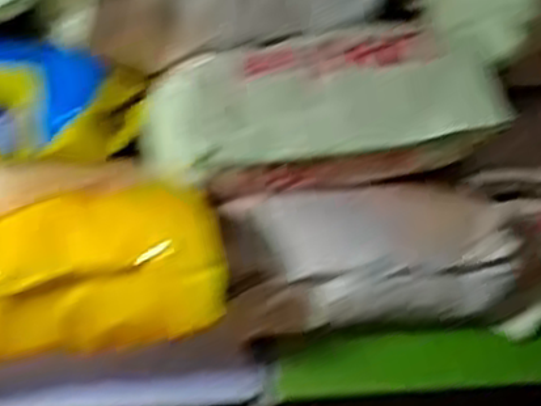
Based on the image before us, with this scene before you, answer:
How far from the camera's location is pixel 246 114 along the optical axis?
512mm

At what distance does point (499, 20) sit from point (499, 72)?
0.027 metres

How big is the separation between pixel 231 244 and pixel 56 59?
0.421ft

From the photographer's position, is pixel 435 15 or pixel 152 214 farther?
pixel 435 15

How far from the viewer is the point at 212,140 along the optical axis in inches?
19.96

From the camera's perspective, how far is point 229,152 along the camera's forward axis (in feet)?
1.660

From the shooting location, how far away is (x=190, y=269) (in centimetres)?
47.3

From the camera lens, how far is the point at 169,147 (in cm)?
52.8

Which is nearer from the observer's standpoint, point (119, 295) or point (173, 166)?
point (119, 295)

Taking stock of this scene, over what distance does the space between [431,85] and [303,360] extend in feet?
0.546

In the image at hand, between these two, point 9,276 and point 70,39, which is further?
point 70,39

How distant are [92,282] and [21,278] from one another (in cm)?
3.2

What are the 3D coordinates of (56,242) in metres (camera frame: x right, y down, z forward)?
(-0.098, 0.018, 0.466)

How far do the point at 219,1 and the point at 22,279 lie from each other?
6.93 inches

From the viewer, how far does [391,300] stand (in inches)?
21.44

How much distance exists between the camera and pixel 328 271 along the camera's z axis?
53.1 cm

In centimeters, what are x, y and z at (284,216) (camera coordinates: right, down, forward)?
(0.7, 0.7, 52.9)

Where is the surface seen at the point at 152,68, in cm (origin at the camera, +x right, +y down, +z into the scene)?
(-6.2, -7.0, 53.7)

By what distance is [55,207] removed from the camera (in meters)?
0.469

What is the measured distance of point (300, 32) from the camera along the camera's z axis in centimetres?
54.4
